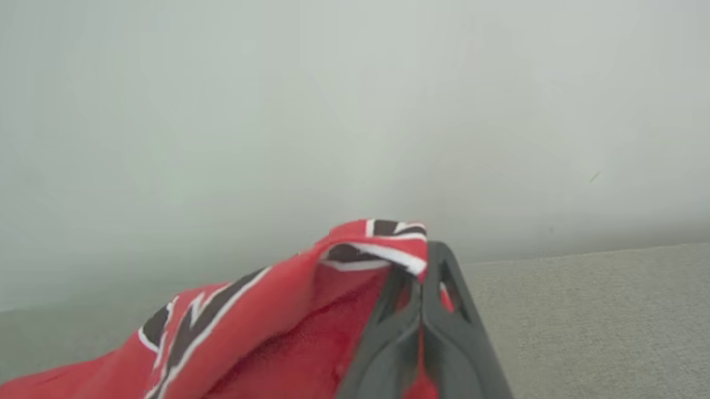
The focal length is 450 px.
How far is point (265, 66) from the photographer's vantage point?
1.266 ft

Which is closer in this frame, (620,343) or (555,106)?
(620,343)

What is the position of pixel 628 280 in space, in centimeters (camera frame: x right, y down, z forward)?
(24.8, 7.4, 37.6)

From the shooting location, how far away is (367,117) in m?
0.420

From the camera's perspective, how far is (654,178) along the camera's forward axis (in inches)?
19.21

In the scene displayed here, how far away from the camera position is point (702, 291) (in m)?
0.361

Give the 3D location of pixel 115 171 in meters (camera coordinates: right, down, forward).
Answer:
(-0.222, -0.026, 0.444)

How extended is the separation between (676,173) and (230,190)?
507 mm

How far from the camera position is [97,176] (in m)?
0.447

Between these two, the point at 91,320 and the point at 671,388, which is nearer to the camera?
the point at 671,388

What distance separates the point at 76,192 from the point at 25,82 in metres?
0.114

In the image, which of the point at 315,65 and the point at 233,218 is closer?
the point at 315,65

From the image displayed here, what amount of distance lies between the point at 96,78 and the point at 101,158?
3.16 inches

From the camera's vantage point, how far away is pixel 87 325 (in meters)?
0.362

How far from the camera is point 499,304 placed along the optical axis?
35.6 centimetres

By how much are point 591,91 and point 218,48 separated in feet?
1.121

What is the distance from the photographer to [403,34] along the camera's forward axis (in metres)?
0.372
